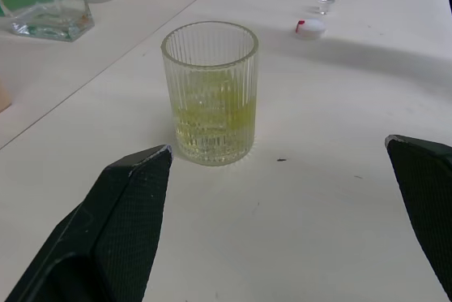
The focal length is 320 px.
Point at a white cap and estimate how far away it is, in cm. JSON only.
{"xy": [310, 28], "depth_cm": 43.0}
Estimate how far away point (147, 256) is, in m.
0.077
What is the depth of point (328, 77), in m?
0.359
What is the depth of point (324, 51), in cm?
40.3
